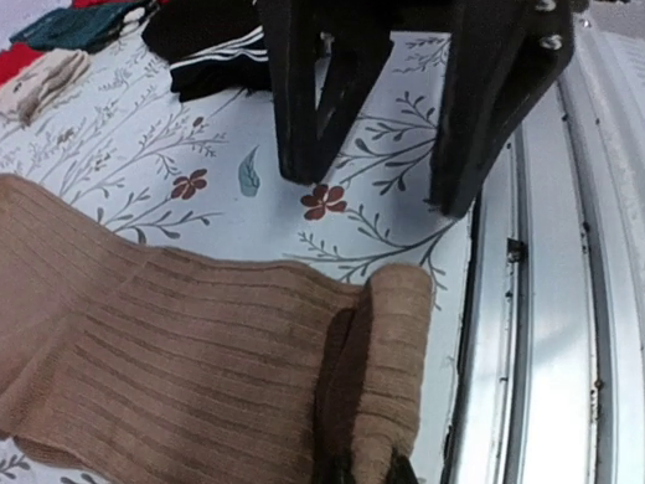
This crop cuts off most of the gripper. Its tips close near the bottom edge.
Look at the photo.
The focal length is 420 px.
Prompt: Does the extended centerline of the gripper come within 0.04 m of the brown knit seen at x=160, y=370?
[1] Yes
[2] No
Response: 2

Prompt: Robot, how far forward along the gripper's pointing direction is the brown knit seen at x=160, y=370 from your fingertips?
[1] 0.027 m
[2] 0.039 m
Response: 1

